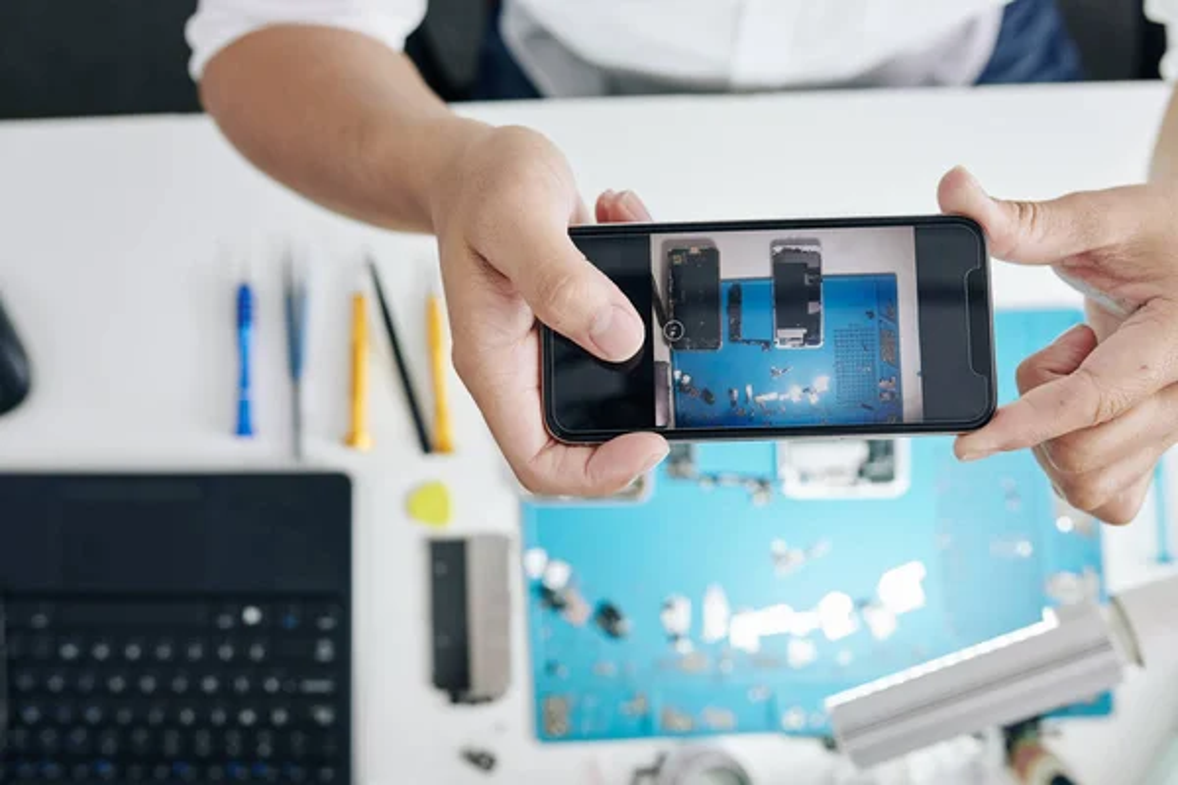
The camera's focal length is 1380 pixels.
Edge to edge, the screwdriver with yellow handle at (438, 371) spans 9 mm.
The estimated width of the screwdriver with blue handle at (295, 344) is 10 mm.
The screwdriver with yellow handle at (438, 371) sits 799 mm from the camera.
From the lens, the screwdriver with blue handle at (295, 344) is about 797 mm away.
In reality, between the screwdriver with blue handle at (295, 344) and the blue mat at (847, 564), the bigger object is the blue mat.
